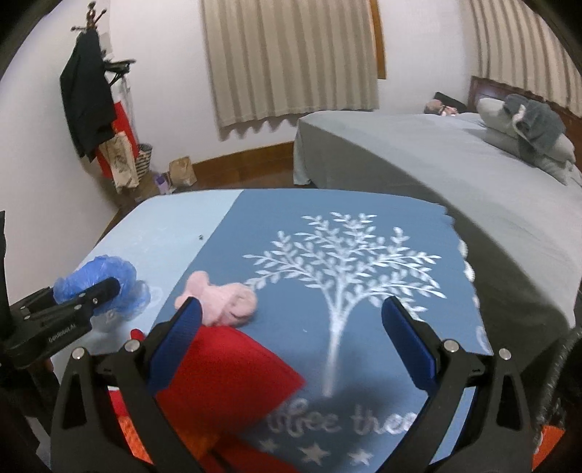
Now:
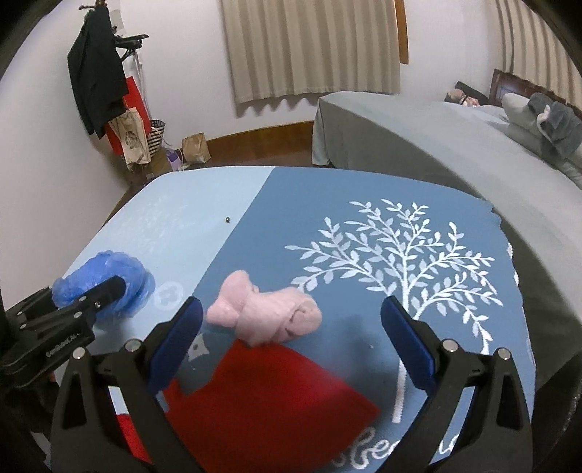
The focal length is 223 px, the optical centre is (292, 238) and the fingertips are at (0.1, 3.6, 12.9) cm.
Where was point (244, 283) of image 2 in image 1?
[202, 279]
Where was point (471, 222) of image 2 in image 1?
[420, 226]
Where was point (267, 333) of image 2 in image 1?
[215, 314]
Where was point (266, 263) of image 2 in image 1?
[227, 269]
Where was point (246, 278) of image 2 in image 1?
[204, 276]
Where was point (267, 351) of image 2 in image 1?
[217, 329]
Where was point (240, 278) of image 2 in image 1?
[200, 276]
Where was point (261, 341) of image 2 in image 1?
[211, 320]
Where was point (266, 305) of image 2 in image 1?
[215, 293]
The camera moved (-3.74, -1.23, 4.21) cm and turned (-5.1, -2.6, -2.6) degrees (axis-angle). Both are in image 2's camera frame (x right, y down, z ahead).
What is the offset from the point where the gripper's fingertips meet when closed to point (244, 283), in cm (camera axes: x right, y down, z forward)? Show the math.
Match in image 1: (202, 279)
Lens distortion: too large to triangulate
Depth ~ 13.1 cm
Right of the camera = (x - centre x) * depth / focal length = (244 - 292) * 13.1 / 223 = -2.8 cm
Down from the camera = (y - centre y) * depth / focal length = (283 - 238) * 13.1 / 223 = 2.6 cm
From the fingertips = (right, down, depth) - fingertips = (-2.8, 2.6, 13.1) - (0.1, 3.6, 12.9) = (-2.9, -1.0, 0.2) cm
Between the fingers? maybe
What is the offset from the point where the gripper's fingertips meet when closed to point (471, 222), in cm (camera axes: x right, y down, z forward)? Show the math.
Match in image 1: (420, 226)
Lens distortion: too large to triangulate
Depth ~ 20.2 cm
Right of the camera ~ 21.4 cm
Down from the camera ~ -1.9 cm
From the fingertips = (right, down, depth) - fingertips = (21.4, -1.9, 20.2) - (0.1, 3.6, 12.9) = (21.3, -5.5, 7.3) cm
Between the fingers? no
